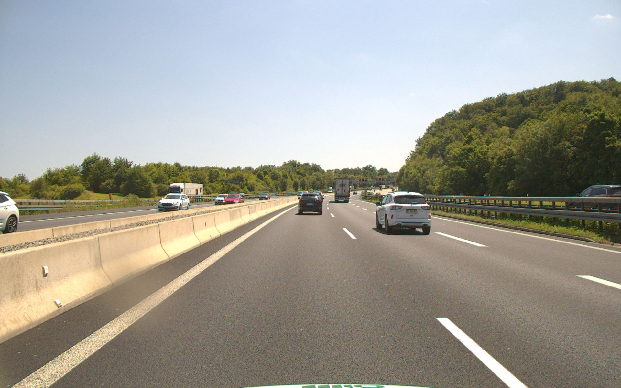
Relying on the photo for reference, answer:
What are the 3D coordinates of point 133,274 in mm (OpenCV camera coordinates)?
(-3241, 1413, 9300)

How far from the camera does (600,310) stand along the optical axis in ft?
23.5

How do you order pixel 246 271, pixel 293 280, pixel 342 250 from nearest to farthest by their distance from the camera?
pixel 293 280 → pixel 246 271 → pixel 342 250

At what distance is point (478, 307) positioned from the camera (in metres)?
7.20

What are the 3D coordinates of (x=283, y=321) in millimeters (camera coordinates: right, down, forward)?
(-388, 1497, 6252)

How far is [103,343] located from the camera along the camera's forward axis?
525 centimetres

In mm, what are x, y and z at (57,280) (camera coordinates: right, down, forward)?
(-3346, 1110, 6764)

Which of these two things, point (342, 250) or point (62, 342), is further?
point (342, 250)

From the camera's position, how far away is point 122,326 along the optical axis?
236 inches

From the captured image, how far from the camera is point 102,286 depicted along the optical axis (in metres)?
7.84

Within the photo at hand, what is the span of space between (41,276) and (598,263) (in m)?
11.7

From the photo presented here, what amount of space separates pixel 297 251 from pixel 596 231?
13005 mm

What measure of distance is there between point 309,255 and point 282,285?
450 centimetres

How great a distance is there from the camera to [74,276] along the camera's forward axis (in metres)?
7.28

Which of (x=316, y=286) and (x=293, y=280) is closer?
(x=316, y=286)

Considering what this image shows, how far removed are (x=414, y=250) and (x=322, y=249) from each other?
8.72 ft

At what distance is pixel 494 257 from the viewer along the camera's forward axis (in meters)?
13.1

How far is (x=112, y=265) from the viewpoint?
341 inches

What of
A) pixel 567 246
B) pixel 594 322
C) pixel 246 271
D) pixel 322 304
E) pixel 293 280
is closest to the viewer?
pixel 594 322

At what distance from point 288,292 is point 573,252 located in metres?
10.3

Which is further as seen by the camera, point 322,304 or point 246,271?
point 246,271

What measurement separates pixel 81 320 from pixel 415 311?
419 centimetres

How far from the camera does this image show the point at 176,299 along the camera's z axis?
7481 mm
